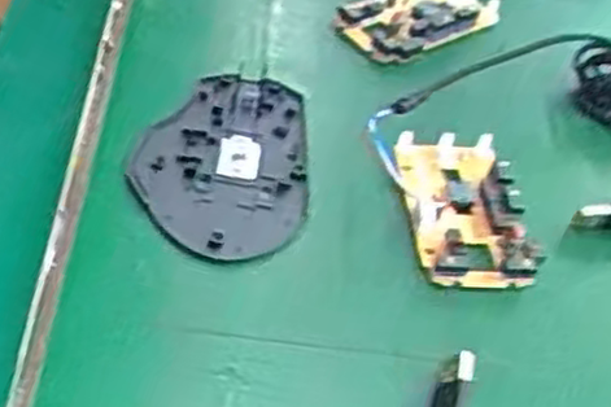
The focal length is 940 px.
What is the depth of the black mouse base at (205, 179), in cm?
40.1
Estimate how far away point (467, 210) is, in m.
0.383
